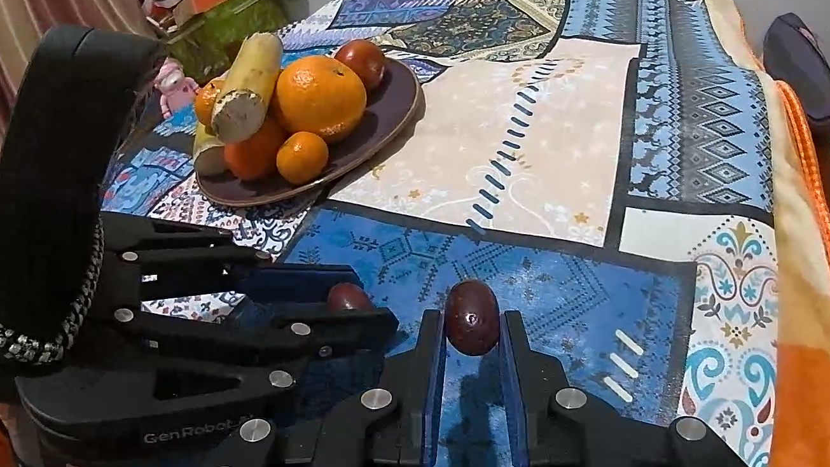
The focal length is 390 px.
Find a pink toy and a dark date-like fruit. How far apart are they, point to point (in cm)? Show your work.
Pink toy: pixel (179, 90), depth ≈ 83.2 cm
Dark date-like fruit: pixel (472, 308), depth ≈ 11.7 cm
Gap across the image ≈ 90.8 cm
Depth gap = 83.2 − 11.7 = 71.5 cm
Distance = √(gap across the image² + depth gap²) = √(90.8² + 71.5²) = 115.6 cm
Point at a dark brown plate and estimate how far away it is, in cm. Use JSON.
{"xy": [391, 107], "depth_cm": 28.6}
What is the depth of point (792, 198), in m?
0.15
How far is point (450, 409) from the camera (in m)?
0.14
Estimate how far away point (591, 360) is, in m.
0.14
